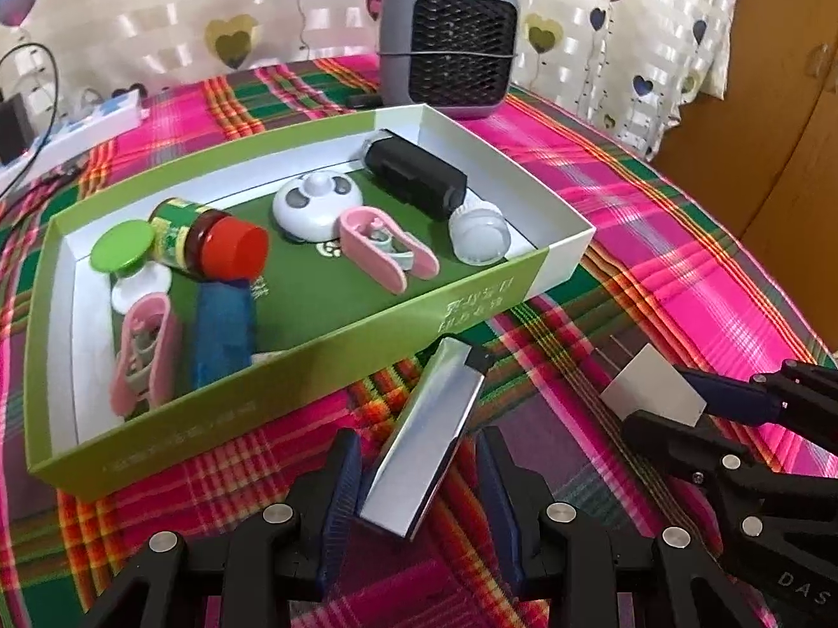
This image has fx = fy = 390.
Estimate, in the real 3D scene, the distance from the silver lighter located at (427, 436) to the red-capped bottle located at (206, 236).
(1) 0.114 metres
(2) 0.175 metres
(1) 0.114 metres
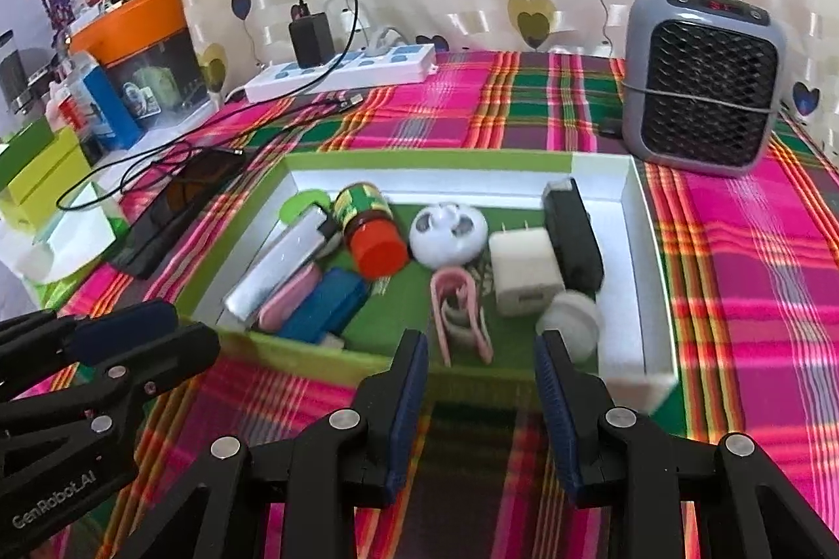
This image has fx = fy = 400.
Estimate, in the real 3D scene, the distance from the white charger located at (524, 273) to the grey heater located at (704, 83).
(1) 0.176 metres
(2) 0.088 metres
(1) 0.176 metres
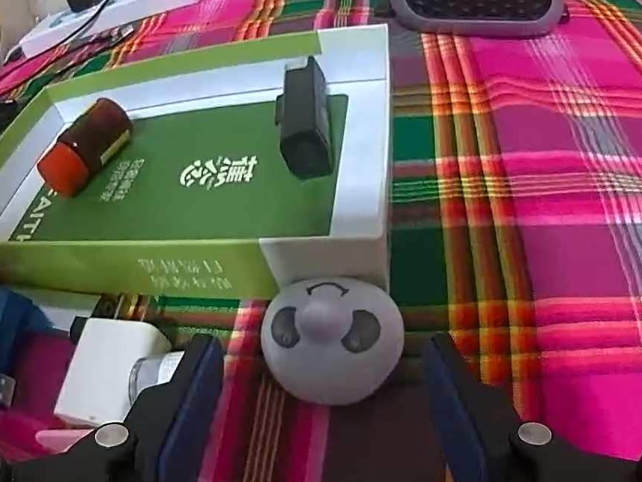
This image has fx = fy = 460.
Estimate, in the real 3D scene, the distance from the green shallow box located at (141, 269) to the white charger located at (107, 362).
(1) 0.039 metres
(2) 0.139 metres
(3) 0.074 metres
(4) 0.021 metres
(1) 0.039 metres
